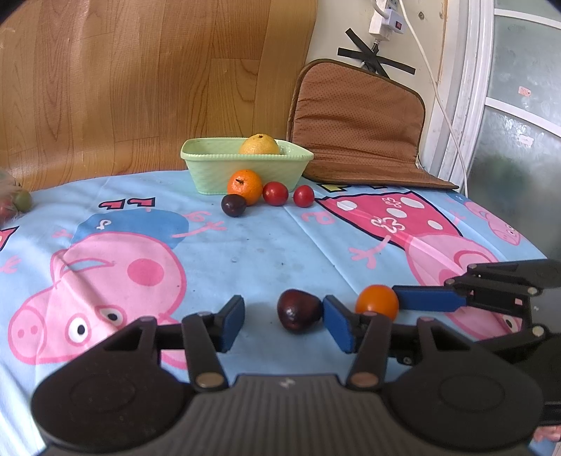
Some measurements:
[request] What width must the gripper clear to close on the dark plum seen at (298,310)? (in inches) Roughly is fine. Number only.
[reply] 1
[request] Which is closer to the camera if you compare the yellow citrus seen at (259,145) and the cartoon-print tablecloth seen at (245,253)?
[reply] cartoon-print tablecloth
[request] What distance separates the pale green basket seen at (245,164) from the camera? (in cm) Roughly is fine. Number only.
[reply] 29
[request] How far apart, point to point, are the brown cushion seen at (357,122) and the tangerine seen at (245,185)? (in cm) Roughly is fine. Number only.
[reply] 36
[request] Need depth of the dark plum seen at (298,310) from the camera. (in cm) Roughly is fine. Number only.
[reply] 14
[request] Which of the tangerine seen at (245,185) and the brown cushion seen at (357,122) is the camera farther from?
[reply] brown cushion
